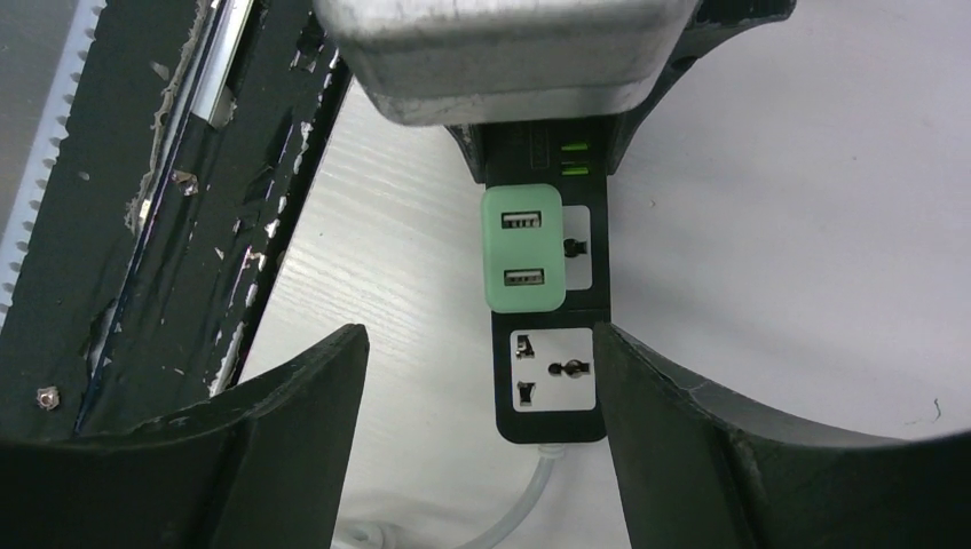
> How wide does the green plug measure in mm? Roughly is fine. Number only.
25
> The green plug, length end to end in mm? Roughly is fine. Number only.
40
